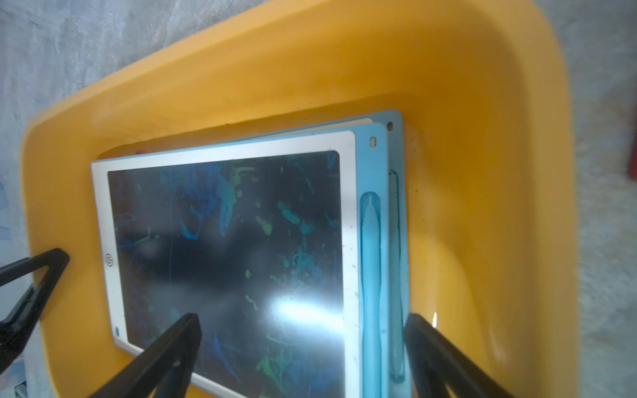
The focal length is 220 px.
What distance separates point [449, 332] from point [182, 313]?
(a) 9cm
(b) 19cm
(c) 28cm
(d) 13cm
(b) 19cm
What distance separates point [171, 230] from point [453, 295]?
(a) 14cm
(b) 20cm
(b) 20cm
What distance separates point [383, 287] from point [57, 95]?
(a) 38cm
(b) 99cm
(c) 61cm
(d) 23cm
(a) 38cm
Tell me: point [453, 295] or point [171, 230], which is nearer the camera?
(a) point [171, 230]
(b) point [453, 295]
(b) point [453, 295]
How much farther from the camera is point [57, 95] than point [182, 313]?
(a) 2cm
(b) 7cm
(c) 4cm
(b) 7cm
